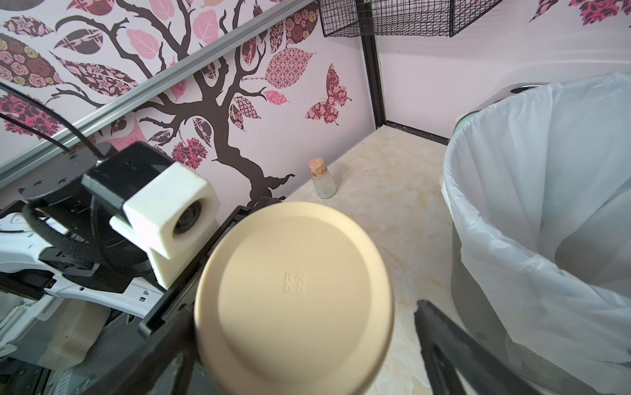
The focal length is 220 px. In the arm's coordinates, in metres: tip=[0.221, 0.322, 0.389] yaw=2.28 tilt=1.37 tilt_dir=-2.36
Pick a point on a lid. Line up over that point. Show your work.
Lid: pixel (293, 290)
Going straight down, the gripper lands at: (309, 316)
Gap right in the picture ≈ -0.003 m
Gap up in the picture ≈ 0.007 m
Picture right, in the arm's axes = (cos(yaw), sin(yaw)) = (cos(2.28), sin(2.28)) = (-0.651, 0.759)
Picture up, in the arm's axes = (-sin(yaw), cos(yaw)) = (-0.759, -0.651)
Move = gap right · picture right + gap up · picture up = -0.003 · (-0.651, 0.759) + 0.007 · (-0.759, -0.651) = (-0.003, -0.007) m
Goal = tip + move = (0.221, 0.322) + (-0.003, -0.007) = (0.218, 0.315) m
Distance to move = √((-0.003)² + (-0.007)²) = 0.008 m
Lined up before the move (within 0.02 m)? 0.008 < 0.02, so yes
